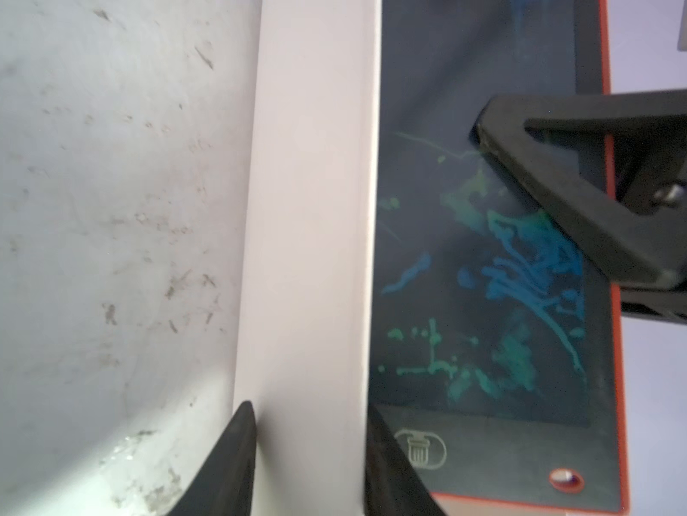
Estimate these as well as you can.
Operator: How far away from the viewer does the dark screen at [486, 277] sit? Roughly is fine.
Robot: 0.12m.
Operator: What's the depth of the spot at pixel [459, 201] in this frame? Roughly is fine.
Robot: 0.12m.
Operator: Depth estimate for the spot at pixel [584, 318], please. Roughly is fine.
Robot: 0.12m.
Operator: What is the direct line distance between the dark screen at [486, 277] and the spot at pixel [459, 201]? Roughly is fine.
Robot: 0.03m.
